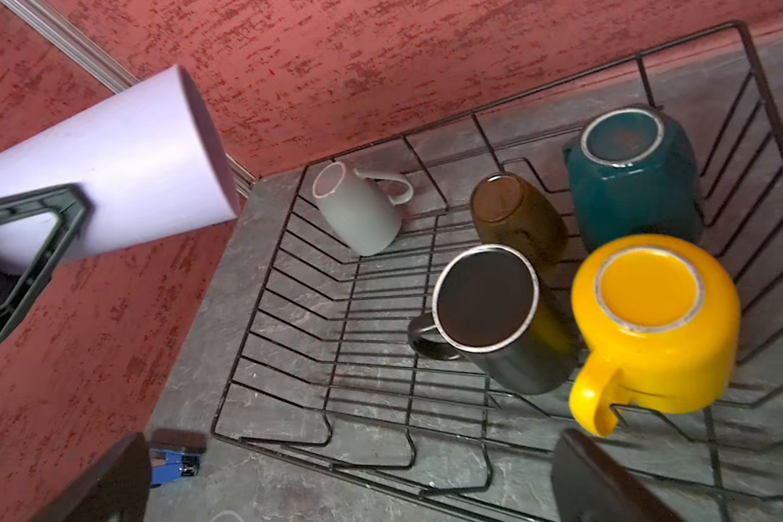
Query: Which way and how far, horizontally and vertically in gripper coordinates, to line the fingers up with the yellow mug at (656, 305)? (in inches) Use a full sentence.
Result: To center the yellow mug at (656, 305) on the tool axis, the gripper moves 6.9 in right and 2.2 in down.
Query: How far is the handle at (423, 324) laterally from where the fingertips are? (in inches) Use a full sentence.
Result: The lateral offset of the handle at (423, 324) from the gripper fingertips is 2.7 in right.
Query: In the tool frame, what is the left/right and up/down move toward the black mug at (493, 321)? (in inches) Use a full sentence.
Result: The sideways and vertical offset from the gripper's axis to the black mug at (493, 321) is 4.2 in right and 3.9 in down.
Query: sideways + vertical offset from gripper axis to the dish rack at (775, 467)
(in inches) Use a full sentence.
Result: The in-plane displacement from the gripper axis to the dish rack at (775, 467) amounts to 10.6 in right and 6.1 in down.
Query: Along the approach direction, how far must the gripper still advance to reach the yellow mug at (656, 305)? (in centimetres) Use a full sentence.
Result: Counting only the direction the gripper points, the yellow mug at (656, 305) is ahead of the jaw tips by 12.2 cm.
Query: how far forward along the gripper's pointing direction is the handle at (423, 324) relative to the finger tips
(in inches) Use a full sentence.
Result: Looking down the gripper's axis, the fingertips are behind the handle at (423, 324) by 8.1 in.
